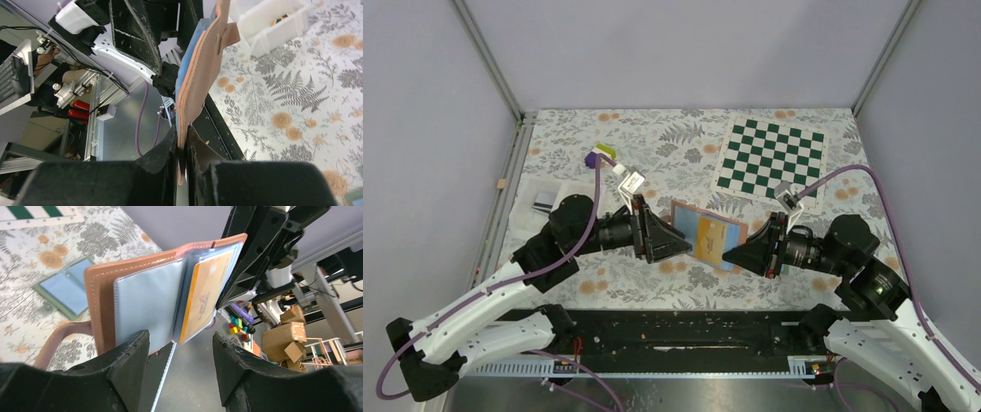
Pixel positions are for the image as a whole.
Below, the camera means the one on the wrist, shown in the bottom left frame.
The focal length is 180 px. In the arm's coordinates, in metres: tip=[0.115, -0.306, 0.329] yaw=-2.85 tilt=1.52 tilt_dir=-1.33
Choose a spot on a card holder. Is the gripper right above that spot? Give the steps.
Card holder: pixel (100, 291)
Where the gripper would land: (64, 394)
Offset right in the image ≈ -0.071 m, after correcting for the viewing angle (in raw pixels, the point is right of the landing spot)
Offset up in the image ≈ -0.009 m, after correcting for the viewing angle (in raw pixels, the point is above the landing spot)
Image right, in the arm's axes = (cos(yaw), sin(yaw)) = (cos(-2.85), sin(-2.85)) = (-0.958, -0.287)
Image up, in the arm's axes = (-sin(yaw), cos(yaw)) = (0.287, -0.958)
Move = offset right × image right + offset up × image up = -0.071 × (-0.958, -0.287) + (-0.009) × (0.287, -0.958) = (0.065, 0.029) m
Target = tip + move = (0.115, -0.306) + (0.065, 0.029) = (0.180, -0.277) m
Length of the move = √(0.065² + 0.029²) = 0.071 m
Lined up (within 0.02 m)? 0.071 ≥ 0.02, so no
